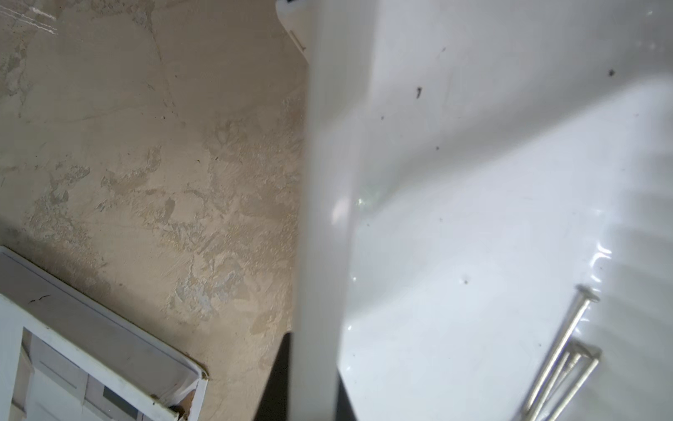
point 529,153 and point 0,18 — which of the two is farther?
point 0,18

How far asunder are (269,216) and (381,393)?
12.8 centimetres

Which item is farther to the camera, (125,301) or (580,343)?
(125,301)

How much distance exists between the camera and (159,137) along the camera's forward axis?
22.0 cm

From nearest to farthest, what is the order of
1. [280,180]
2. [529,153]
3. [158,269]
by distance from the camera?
[529,153]
[280,180]
[158,269]

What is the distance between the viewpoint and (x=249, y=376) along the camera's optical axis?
0.764 feet

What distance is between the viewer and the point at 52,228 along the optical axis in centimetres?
25.2

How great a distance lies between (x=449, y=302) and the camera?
131 millimetres

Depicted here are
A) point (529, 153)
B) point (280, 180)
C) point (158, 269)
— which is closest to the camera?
point (529, 153)

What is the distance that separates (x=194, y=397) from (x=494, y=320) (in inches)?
9.50

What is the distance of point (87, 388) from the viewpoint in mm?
211

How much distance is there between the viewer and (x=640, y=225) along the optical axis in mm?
127

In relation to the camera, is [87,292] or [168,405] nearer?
[168,405]

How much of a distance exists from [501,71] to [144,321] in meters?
0.306

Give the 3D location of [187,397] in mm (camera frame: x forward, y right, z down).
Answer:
(241, -130, 151)

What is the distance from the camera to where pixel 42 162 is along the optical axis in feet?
0.806

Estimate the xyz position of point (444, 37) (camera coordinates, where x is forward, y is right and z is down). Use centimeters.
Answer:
(9.4, 3.6, -5.5)

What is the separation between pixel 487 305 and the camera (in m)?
0.136

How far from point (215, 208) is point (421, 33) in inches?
7.38

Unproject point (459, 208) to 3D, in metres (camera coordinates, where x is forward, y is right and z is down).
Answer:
(0.116, 0.048, -0.001)

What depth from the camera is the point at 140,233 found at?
0.234 meters

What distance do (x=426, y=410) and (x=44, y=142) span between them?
37.4cm

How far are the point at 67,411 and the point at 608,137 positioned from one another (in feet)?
1.262
